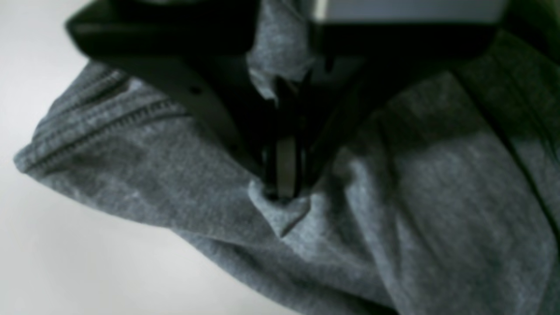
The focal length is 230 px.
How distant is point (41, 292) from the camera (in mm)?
185

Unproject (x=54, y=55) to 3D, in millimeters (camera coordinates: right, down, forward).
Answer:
(-166, -75, 173)

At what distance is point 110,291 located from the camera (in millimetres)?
175

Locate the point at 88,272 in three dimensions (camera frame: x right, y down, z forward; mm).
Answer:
(-142, 86, 177)

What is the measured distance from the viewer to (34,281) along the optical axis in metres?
0.185

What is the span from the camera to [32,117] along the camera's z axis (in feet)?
0.583

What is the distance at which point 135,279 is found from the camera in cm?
17.2

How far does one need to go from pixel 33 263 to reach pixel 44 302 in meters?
0.034

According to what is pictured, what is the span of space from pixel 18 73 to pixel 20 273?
0.161m

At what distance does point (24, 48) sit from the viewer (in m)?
0.173

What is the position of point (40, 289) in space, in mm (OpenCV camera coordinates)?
(-194, 107, 185)

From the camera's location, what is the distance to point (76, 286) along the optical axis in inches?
7.05

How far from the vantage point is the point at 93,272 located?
176 mm

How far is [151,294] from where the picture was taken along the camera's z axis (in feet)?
0.565

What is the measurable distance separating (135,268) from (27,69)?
0.171 metres
